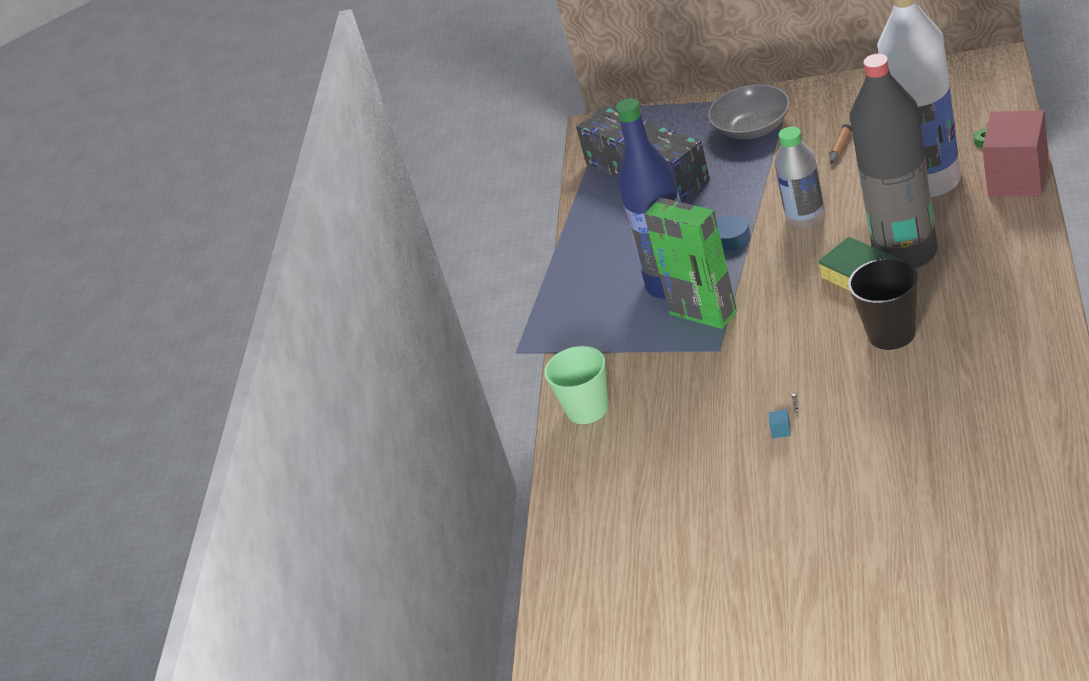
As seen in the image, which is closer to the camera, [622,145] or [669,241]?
[669,241]

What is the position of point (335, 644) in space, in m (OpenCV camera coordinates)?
(-0.273, 0.398, 2.583)

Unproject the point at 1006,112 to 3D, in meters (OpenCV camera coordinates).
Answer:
(0.642, -0.316, 2.744)

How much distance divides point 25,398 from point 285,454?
1.994 metres

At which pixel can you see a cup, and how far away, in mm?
(886,301), 2490 mm

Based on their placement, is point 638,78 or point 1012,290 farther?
point 638,78

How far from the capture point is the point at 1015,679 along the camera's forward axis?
2.115 metres

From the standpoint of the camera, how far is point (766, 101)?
3026 millimetres

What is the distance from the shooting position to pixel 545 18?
5029 millimetres

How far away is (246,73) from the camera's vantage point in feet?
16.992

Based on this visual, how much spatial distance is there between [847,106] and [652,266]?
49.0cm

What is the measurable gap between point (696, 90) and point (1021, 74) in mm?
609

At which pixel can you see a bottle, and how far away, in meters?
(926, 86), 2.663 meters

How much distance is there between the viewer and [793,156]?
2725mm

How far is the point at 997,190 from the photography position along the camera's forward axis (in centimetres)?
273.7

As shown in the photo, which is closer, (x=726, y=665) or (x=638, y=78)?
(x=726, y=665)

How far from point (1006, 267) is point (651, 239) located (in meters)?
0.474

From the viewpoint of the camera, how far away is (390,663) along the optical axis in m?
2.803

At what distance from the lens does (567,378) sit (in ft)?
8.561
